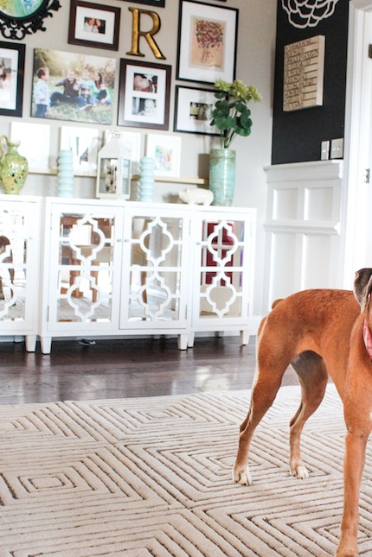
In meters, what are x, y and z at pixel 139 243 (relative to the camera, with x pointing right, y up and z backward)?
(-0.26, 0.20, -4.11)

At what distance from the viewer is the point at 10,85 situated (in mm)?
4208

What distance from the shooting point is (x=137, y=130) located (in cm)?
456

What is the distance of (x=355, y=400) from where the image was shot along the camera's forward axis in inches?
61.5

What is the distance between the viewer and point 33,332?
3.94 meters

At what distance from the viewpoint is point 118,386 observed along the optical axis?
3191 millimetres

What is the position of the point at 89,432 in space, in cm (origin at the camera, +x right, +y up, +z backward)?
(-32, -51, -244)

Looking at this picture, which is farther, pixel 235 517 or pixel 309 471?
pixel 309 471

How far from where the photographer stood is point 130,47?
450 centimetres

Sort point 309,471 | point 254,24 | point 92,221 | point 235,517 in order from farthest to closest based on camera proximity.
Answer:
point 254,24 > point 92,221 > point 309,471 > point 235,517

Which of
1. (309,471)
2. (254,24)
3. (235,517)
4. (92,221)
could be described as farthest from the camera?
(254,24)

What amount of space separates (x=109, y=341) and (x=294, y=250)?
1.33 m

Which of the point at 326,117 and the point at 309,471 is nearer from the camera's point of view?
the point at 309,471

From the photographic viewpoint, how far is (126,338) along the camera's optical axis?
14.8 feet

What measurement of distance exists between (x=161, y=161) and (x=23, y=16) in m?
1.16

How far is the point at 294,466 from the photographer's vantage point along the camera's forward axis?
2091mm

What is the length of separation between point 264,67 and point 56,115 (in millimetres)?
1510

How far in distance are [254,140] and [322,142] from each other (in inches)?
24.2

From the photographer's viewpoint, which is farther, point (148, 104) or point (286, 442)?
point (148, 104)

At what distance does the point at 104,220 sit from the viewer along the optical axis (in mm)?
4041

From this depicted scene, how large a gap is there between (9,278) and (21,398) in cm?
111

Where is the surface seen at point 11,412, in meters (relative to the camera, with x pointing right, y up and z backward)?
(-0.63, -0.48, -2.65)

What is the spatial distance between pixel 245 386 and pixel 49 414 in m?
1.02
